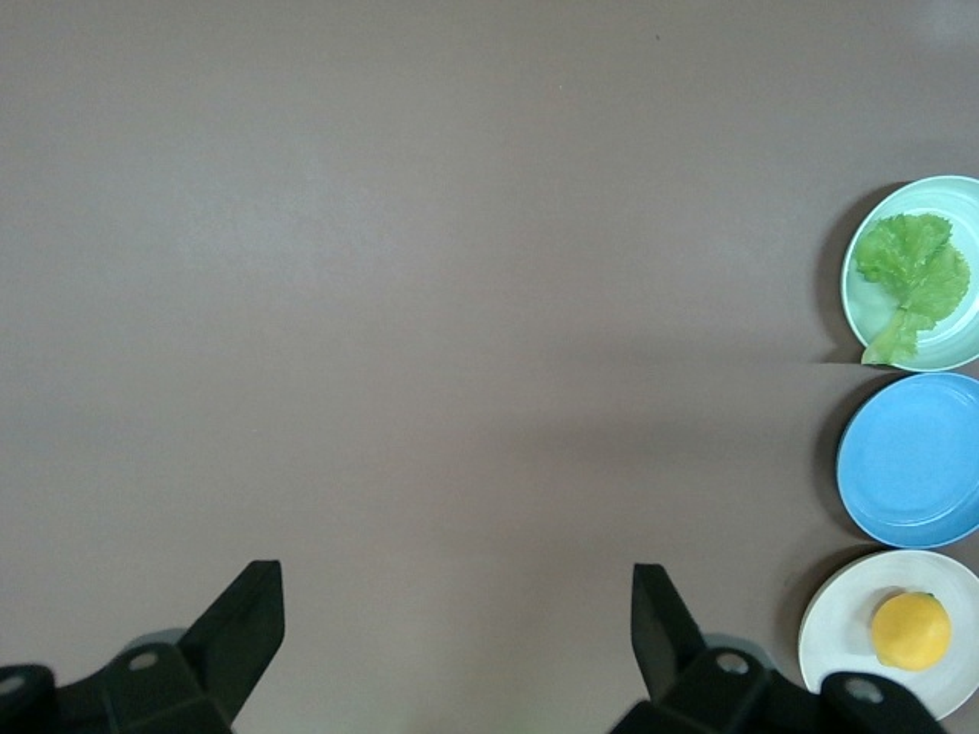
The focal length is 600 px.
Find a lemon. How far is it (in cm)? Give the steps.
Pixel: (912, 629)
Edges: (910, 592), (910, 670)
Size in pixels = 670 - 592 = 78 px
Actual size ~ 8.3 cm
Distance from the camera = focal length * actual size / size in pixels = 600 * 8.3 / 78 = 63.8 cm
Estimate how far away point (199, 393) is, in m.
0.623
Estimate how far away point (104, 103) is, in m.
0.575
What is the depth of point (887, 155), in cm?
60.5
